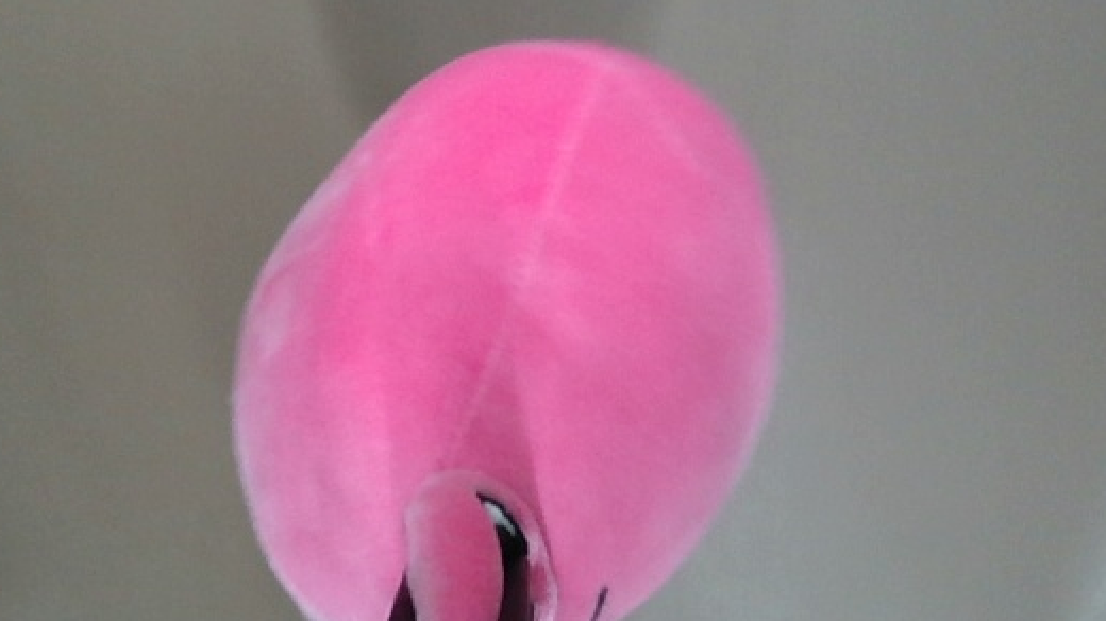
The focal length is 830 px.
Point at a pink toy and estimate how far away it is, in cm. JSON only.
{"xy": [515, 307], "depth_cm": 17.6}
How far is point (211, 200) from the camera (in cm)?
44.7
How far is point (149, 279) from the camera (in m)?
0.472
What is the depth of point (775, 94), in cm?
39.1
